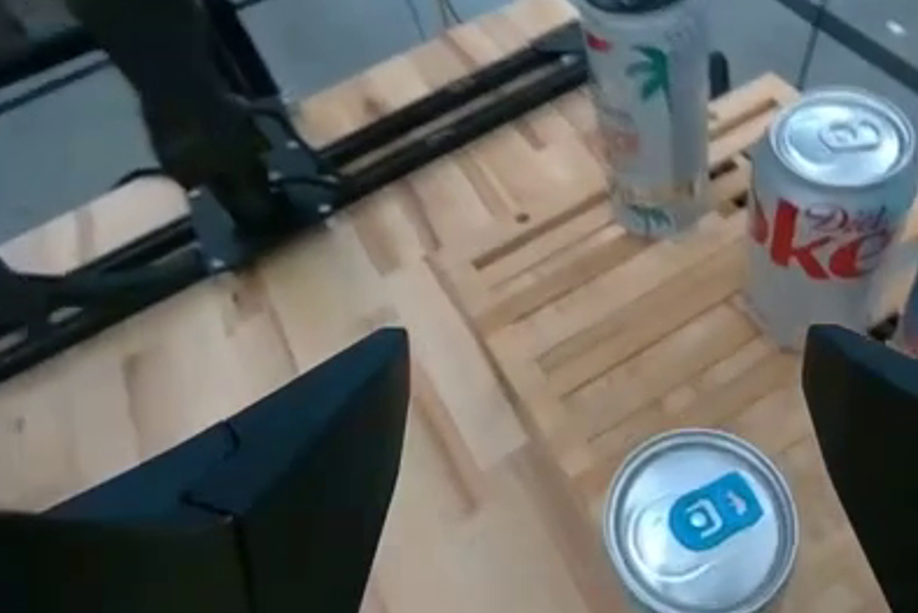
**What's the approach distance from the fingertips to the silver can seen at (832,159)? Give it in centimetres.**
Looks like 18.7 centimeters.

**From the wrist camera, does the silver can seen at (832,159) show up left or right of the gripper?**
Right, that's it.

